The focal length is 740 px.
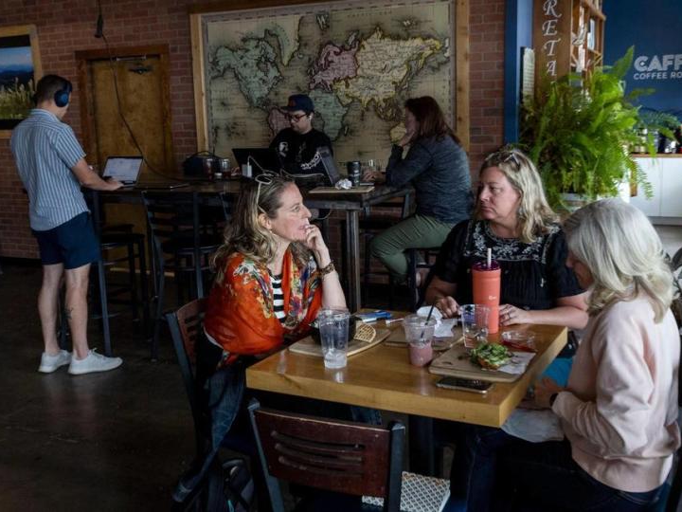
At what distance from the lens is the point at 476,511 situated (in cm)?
189

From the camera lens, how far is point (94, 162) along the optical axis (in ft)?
23.3

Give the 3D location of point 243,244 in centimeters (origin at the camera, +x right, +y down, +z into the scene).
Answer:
(-32, -4, 241)

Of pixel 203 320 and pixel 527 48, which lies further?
pixel 527 48

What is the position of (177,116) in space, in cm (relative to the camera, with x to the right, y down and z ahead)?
(-147, -126, 665)

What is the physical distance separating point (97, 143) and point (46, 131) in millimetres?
3194

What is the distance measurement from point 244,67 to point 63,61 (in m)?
2.00

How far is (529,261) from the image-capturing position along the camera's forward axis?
2.60 metres

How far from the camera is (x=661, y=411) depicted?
1.70m

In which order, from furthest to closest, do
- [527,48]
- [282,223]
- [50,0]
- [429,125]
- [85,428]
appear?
1. [50,0]
2. [527,48]
3. [429,125]
4. [85,428]
5. [282,223]

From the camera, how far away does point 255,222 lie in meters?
2.43

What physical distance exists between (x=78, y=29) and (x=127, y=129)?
3.35 feet

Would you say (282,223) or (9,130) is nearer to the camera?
(282,223)

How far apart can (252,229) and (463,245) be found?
32.2 inches

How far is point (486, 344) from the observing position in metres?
1.94

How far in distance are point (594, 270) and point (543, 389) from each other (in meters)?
0.35

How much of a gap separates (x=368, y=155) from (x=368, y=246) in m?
0.89

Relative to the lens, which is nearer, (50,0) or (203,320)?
(203,320)

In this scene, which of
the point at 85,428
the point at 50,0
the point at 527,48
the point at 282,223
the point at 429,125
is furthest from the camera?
the point at 50,0

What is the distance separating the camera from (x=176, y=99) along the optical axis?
662 cm

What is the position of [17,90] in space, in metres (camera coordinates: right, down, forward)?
(-3.17, -1.62, 7.30)

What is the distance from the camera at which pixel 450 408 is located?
169 cm

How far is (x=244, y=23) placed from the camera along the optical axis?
20.3ft
